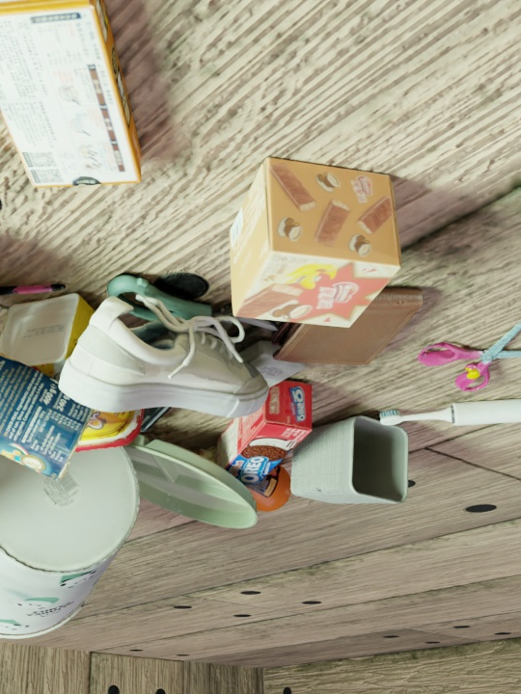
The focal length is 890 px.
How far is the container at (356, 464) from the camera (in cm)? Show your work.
Opposite edges: (291, 459), (407, 459)
Physical size ≈ 13.7 cm
Size in pixels = 407 - 291 = 116 px
Depth = focal length · physical size / size in pixels = 890 · 13.7 / 116 = 105.1 cm
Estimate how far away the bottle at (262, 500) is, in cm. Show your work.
Opposite edges: (213, 446), (279, 508)
Physical size ≈ 11.8 cm
Size in pixels = √((279 - 213)² + (508 - 446)²) = 91 px
Depth = focal length · physical size / size in pixels = 890 · 11.8 / 91 = 115.4 cm
